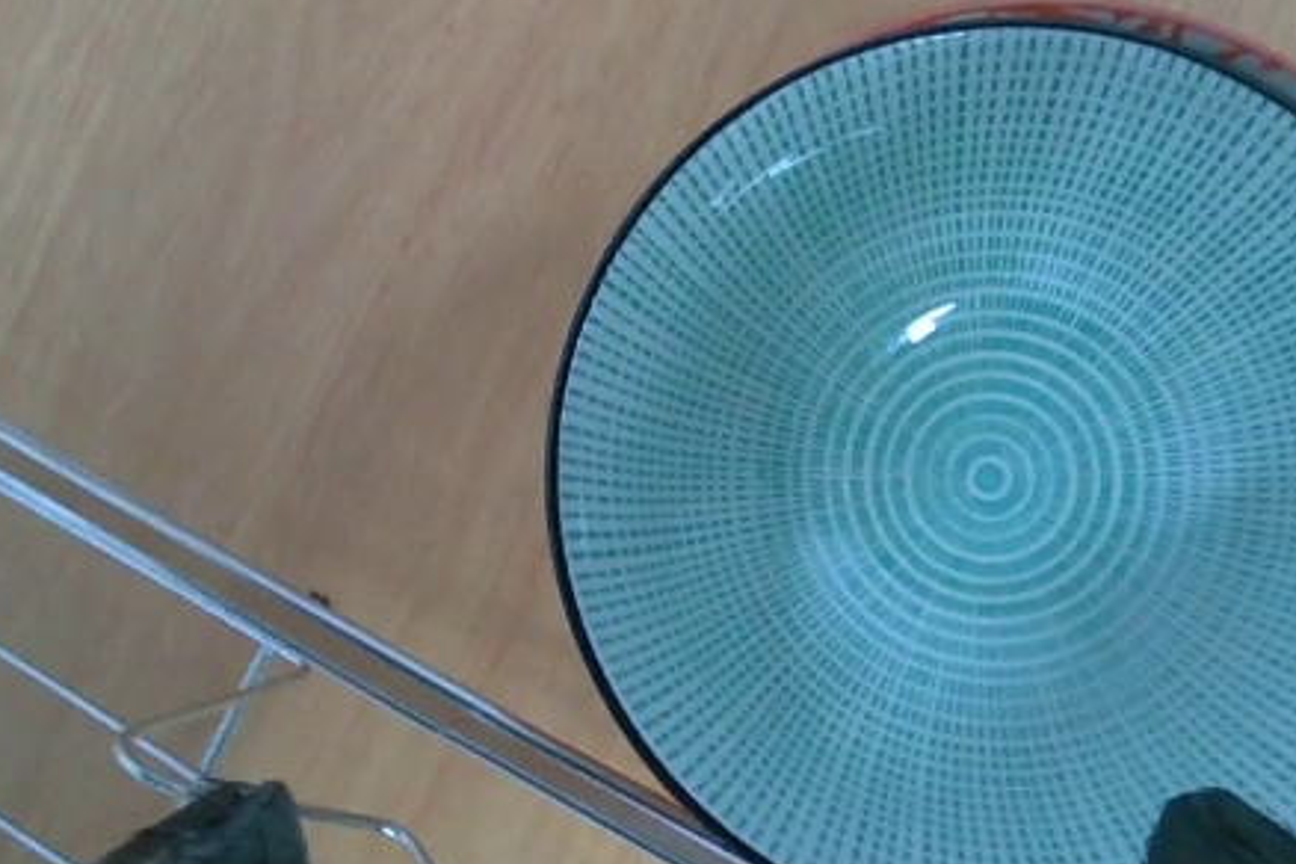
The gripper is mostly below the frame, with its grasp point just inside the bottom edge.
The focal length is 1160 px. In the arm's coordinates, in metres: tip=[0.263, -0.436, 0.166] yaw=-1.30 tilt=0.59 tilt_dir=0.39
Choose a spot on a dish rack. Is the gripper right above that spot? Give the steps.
Dish rack: pixel (368, 687)
Where the gripper would land: (754, 766)
Error right in the picture ≈ -0.048 m
Error up in the picture ≈ 0.009 m
Picture right, in the arm's axes = (cos(yaw), sin(yaw)) = (cos(-1.30), sin(-1.30)) = (0.267, -0.964)
Picture up, in the arm's axes = (-sin(yaw), cos(yaw)) = (0.964, 0.267)
Move = error right × picture right + error up × picture up = -0.048 × (0.267, -0.964) + 0.009 × (0.964, 0.267) = (-0.004, 0.049) m
Target = tip + move = (0.263, -0.436) + (-0.004, 0.049) = (0.259, -0.387) m
Length of the move = √((-0.004)² + 0.049²) = 0.049 m
Lined up (within 0.02 m)? 0.049 ≥ 0.02, so no
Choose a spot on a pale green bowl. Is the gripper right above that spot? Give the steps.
Pale green bowl: pixel (1019, 480)
Where the gripper would land: (754, 766)
Error right in the picture ≈ 0.039 m
Error up in the picture ≈ 0.039 m
Picture right, in the arm's axes = (cos(yaw), sin(yaw)) = (cos(-1.30), sin(-1.30)) = (0.267, -0.964)
Picture up, in the arm's axes = (-sin(yaw), cos(yaw)) = (0.964, 0.267)
Move = error right × picture right + error up × picture up = 0.039 × (0.267, -0.964) + 0.039 × (0.964, 0.267) = (0.048, -0.027) m
Target = tip + move = (0.263, -0.436) + (0.048, -0.027) = (0.311, -0.463) m
Length of the move = √(0.048² + (-0.027)²) = 0.055 m
Lined up (within 0.02 m)? 0.055 ≥ 0.02, so no
